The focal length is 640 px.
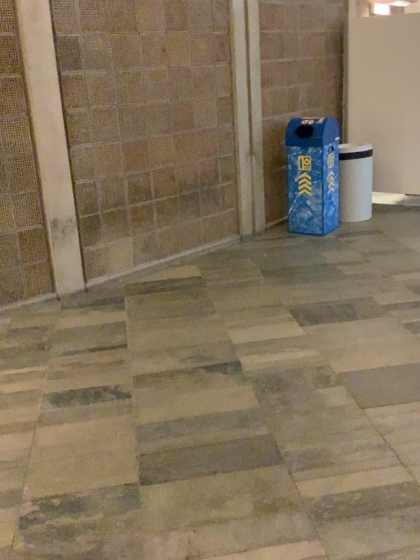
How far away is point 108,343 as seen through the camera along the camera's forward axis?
389 cm

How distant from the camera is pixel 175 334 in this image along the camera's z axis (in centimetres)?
396

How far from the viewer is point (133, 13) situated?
465 cm

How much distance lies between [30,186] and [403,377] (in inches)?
107

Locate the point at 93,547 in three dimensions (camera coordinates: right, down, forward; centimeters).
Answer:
(-40, 92, 230)

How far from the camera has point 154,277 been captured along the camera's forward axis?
16.1ft

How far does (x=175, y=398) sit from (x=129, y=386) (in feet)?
0.94

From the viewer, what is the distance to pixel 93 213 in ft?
15.6

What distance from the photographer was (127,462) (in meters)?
2.76

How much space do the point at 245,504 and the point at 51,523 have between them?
716 millimetres

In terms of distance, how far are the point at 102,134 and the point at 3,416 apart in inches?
90.4

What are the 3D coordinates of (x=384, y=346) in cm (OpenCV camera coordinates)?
(99, 38, 362)

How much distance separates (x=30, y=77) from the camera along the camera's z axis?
4.20 m

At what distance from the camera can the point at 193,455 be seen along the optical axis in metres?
2.77

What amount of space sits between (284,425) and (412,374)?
80 cm

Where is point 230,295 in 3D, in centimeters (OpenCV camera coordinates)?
(14, 11, 451)

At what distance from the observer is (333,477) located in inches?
101

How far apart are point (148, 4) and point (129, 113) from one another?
83 cm
